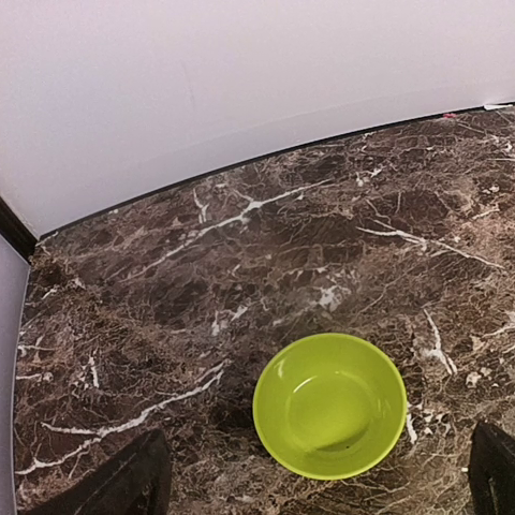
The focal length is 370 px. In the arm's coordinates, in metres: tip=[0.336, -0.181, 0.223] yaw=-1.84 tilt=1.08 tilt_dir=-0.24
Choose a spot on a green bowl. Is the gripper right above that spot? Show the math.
Green bowl: at (332, 394)
Spot straight below the gripper: (337, 485)
Offset right in the picture ≈ -0.001 m
Offset up in the picture ≈ 0.076 m
Picture right, in the arm's axes = (cos(yaw), sin(yaw)) = (cos(-1.84), sin(-1.84)) = (-0.266, -0.964)
Picture up, in the arm's axes = (-sin(yaw), cos(yaw)) = (0.964, -0.266)
Move = offset right × picture right + offset up × picture up = -0.001 × (-0.266, -0.964) + 0.076 × (0.964, -0.266) = (0.074, -0.019) m
Goal = tip + move = (0.336, -0.181) + (0.074, -0.019) = (0.410, -0.200) m
Distance to move = √(0.074² + (-0.019)²) = 0.076 m
Lined up (within 0.02 m)? 0.076 ≥ 0.02, so no
